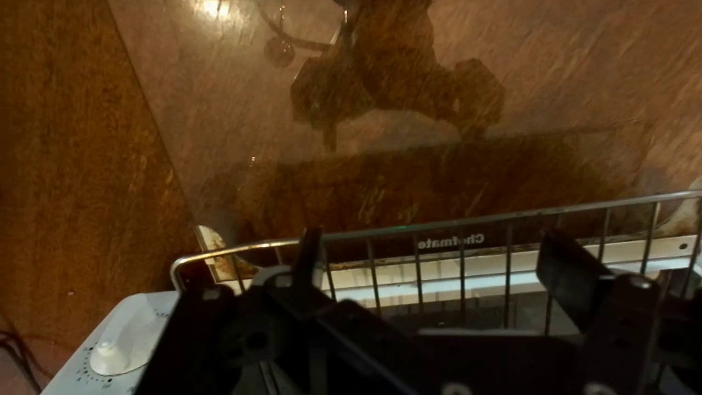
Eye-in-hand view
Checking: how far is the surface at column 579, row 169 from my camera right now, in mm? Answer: 237 mm
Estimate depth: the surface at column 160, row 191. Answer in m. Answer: 0.248 m
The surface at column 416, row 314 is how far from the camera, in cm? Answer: 26.8 cm
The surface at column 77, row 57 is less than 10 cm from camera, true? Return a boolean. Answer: false
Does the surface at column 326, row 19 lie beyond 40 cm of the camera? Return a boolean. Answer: false
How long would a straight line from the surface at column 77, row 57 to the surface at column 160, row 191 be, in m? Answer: 0.083 m
